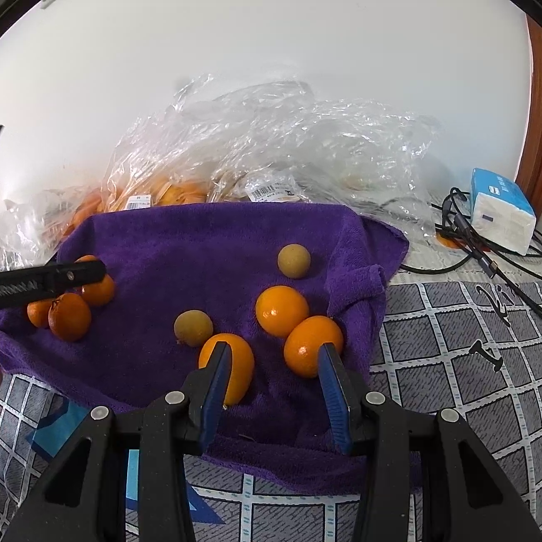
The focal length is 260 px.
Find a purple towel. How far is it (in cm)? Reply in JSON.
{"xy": [210, 258], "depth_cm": 23.3}
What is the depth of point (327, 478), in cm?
8.6
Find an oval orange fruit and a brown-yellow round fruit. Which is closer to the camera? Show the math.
Oval orange fruit: at (314, 332), depth ≈ 13.5 cm
Brown-yellow round fruit: at (194, 326), depth ≈ 15.9 cm
Depths: 13.5 < 15.9
Closer to the camera: oval orange fruit
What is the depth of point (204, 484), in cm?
10.5
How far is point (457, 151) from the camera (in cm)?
28.9
